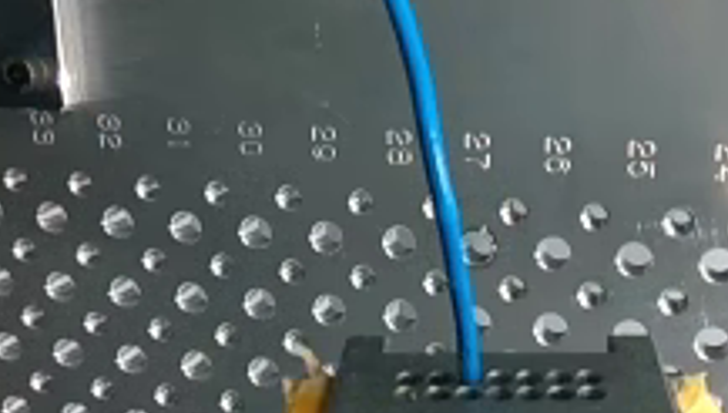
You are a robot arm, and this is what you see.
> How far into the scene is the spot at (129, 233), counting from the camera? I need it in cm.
28.5
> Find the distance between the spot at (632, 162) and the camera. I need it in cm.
23.5
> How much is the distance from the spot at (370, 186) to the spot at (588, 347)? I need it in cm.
6.9
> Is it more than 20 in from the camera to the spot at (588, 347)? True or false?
False.
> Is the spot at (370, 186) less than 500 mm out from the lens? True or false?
True.
